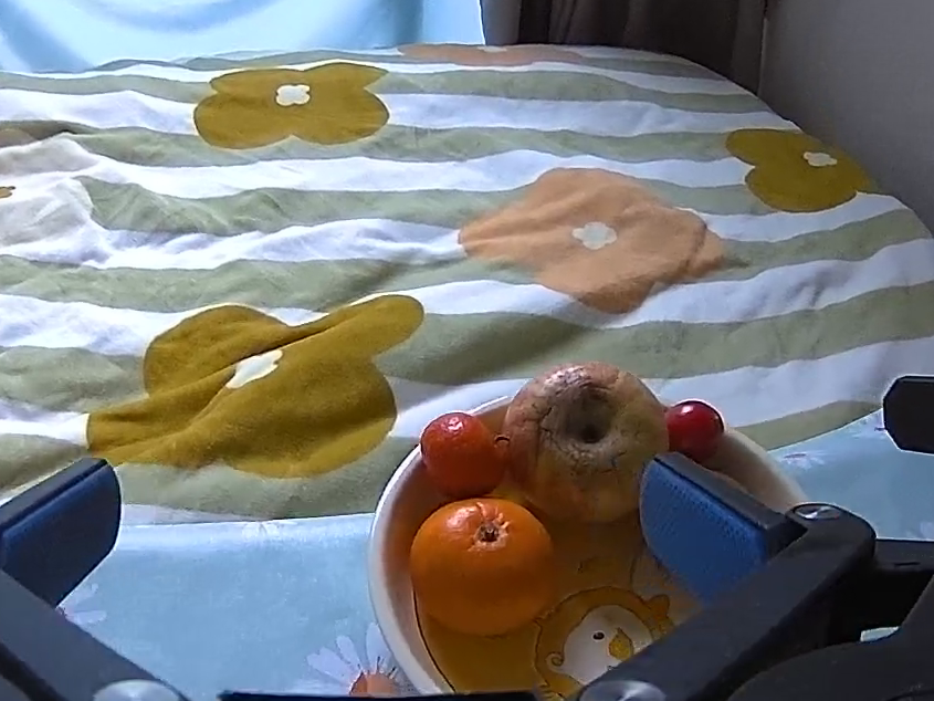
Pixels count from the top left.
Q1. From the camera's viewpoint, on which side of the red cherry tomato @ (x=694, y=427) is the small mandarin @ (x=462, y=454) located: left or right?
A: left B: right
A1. A: left

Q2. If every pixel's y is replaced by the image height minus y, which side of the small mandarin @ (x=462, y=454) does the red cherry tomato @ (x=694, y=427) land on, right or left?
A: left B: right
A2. B: right

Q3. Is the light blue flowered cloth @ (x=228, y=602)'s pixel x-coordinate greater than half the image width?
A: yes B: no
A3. B: no

